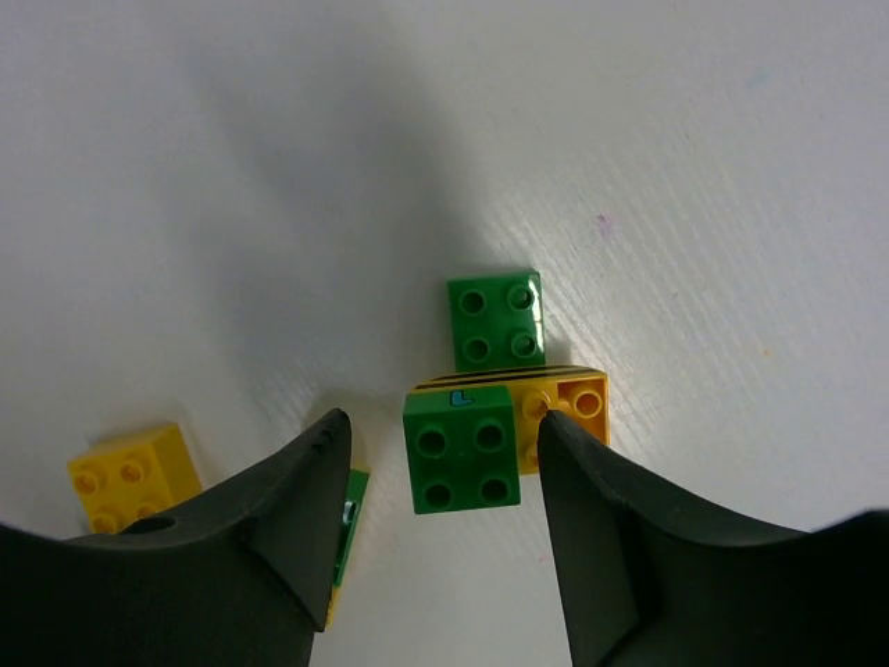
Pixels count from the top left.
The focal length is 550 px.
> Reading the scene right to left like a line of text, which comes first, the yellow lego at (136, 475) or the green lego at (495, 309)?
the green lego
> To drag a cursor across this photo from the green brick at (459, 431) to the yellow lego at (136, 475), which way would you move the mouse, left or right?
left
> To crop the yellow lego at (136, 475) out of the photo while keeping the green lego at (495, 309), which edge should you trim from: bottom or top?
bottom
